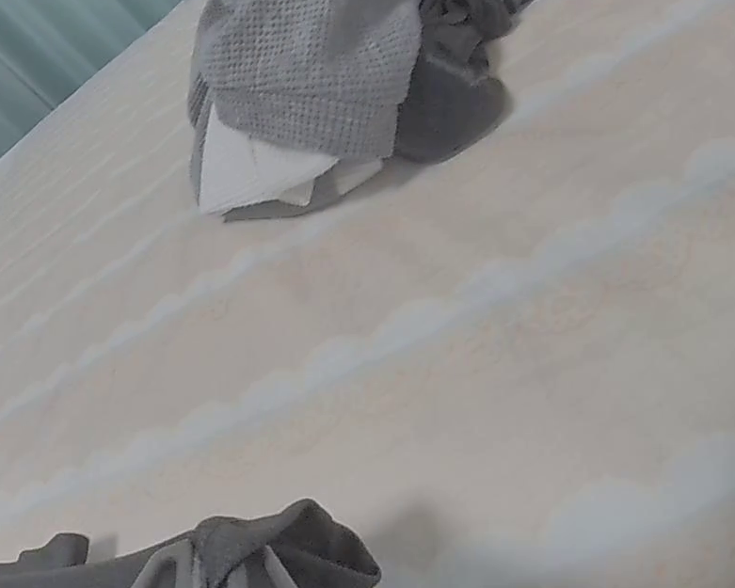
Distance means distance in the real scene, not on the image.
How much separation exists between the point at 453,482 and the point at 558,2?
0.791 feet

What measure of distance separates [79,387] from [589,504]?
23.6 cm

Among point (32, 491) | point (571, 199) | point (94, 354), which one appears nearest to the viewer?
point (571, 199)

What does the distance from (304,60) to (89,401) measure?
0.190 m

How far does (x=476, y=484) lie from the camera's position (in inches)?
5.02

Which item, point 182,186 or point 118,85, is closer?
point 182,186

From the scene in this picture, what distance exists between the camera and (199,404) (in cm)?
18.4

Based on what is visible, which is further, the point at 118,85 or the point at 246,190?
the point at 118,85

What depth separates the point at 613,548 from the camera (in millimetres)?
105

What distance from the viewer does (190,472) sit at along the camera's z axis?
0.165 m

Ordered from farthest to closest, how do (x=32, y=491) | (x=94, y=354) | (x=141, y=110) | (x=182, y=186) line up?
(x=141, y=110), (x=182, y=186), (x=94, y=354), (x=32, y=491)

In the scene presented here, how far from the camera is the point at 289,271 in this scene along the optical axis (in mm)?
210

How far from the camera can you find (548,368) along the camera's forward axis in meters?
0.139

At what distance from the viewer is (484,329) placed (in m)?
0.155

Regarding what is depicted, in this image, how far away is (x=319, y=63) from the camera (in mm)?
170

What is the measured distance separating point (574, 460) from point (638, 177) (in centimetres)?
9.5

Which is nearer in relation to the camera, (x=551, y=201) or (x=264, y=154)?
(x=551, y=201)

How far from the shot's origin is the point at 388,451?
143 mm

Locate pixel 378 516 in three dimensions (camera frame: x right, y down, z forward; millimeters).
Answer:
(6, 61, 132)

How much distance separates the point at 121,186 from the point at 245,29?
0.864 ft

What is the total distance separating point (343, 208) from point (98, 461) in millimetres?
159

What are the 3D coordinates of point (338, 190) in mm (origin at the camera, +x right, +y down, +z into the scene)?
(-12, -46, 220)

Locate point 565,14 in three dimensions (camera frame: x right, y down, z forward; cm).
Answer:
(10.7, -13.6, 23.2)
